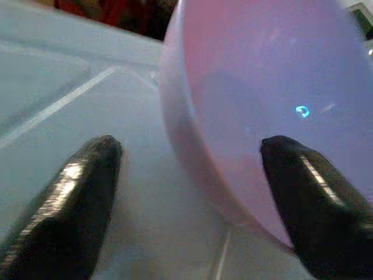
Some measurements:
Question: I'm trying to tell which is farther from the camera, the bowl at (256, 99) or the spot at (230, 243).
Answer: That would be the bowl at (256, 99).

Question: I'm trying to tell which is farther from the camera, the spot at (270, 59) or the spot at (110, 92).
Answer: That would be the spot at (270, 59).

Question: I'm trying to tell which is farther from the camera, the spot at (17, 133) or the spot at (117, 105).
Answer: That would be the spot at (117, 105).

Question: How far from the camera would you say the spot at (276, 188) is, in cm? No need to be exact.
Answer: I'd say 9 cm.

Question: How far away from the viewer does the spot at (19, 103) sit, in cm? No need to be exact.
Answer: Somewhere near 9 cm.

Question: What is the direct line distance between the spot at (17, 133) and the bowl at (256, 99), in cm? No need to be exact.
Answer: They're about 13 cm apart.

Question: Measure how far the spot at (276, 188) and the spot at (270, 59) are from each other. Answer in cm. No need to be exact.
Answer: Estimated: 11 cm.

